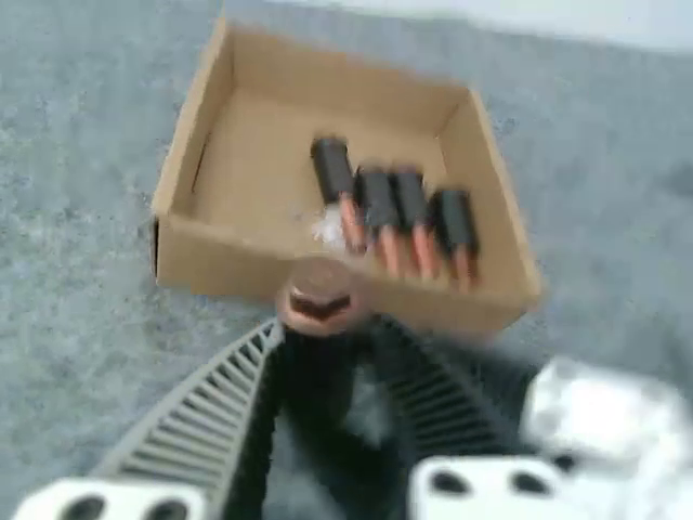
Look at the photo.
Give me the direct distance from the copper bolt at <319, 294> to the point at <520, 317>. [millimetres] Reply in plain English. Straight-line distance, the copper bolt at <319, 294> to the point at <520, 317>: 156 mm.
Is it the case that the copper bolt at <319, 294> is closer to the camera than the point at <126, 235>? Yep
So is the point at <432, 24> further from the camera than 1000 mm, would you say? Nope
In terms of distance from the camera, by what margin does the point at <486, 129> exceed the point at <316, 349>? [millimetres] Answer in a sentence. Compared with the point at <316, 349>, the point at <486, 129> is farther from the lens by 163 mm.
Measure the straight-line distance from the point at <432, 24> to the point at <299, 504>. [millimetres] Answer in a sentence. distance from the point at <432, 24> to the point at <299, 504> is roughly 450 mm
